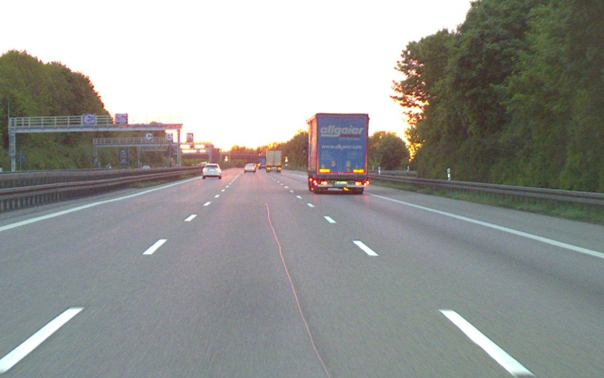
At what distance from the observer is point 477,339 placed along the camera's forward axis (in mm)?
16706

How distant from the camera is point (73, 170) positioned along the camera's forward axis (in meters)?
69.2

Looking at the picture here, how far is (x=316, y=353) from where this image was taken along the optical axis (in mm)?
15308

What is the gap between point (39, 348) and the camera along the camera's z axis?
50.4 feet

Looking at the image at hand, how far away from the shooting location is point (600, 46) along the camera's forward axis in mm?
67095

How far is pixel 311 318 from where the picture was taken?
18.6 m
